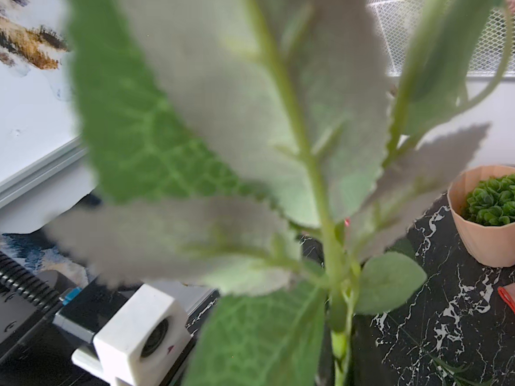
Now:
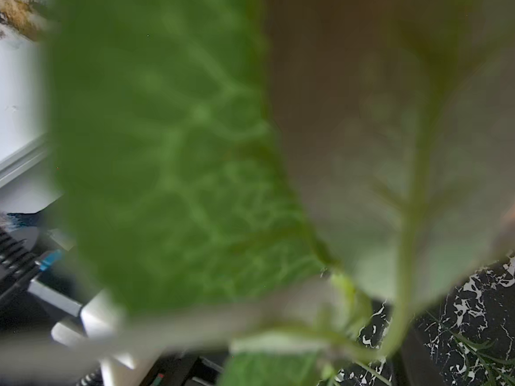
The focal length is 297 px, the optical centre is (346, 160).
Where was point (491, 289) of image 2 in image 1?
[468, 315]
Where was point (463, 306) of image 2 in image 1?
[442, 331]
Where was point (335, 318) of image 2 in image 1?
moved
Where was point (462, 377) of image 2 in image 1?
out of view
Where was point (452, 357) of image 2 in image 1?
[431, 380]
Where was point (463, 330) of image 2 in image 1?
[441, 354]
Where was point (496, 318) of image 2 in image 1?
[472, 343]
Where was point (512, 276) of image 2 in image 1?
[487, 302]
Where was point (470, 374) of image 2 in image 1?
out of view
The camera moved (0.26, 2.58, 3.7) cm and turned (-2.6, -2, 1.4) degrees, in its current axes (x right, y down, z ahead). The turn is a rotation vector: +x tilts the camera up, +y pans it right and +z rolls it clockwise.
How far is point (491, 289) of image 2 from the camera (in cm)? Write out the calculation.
Same point in image 1: (468, 315)
Lens distortion: small, but non-square pixels can throw off triangulation
Estimated depth ≈ 44.6 cm
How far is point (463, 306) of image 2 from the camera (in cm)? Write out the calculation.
Same point in image 1: (442, 331)
Lens distortion: small, but non-square pixels can throw off triangulation
Estimated depth ≈ 44.6 cm
